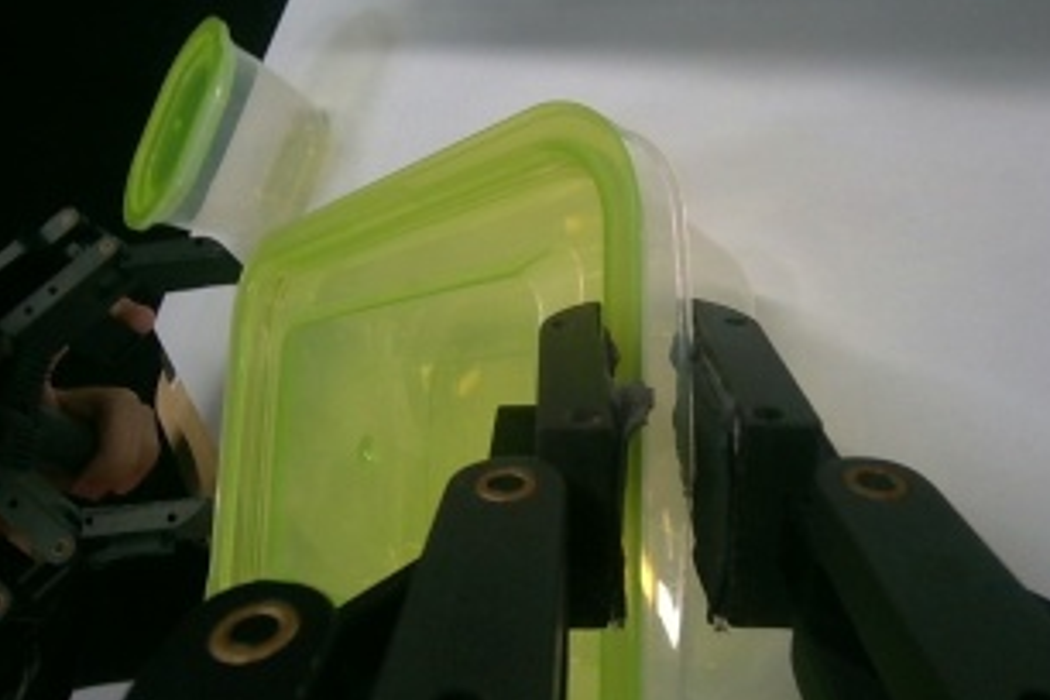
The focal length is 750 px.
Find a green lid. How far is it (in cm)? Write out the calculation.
Pixel: (183, 125)
Edge pixels: (142, 228), (224, 24)
Apparent size = √((224 - 142)² + (228 - 24)²) = 220 px
Real size ≈ 9.6 cm
Distance = focal length · real size / apparent size = 750 · 9.6 / 220 = 32.7 cm
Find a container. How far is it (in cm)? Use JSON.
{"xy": [235, 145], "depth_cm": 32.8}
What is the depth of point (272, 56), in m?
0.465
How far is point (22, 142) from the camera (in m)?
0.964
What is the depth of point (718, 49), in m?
0.188
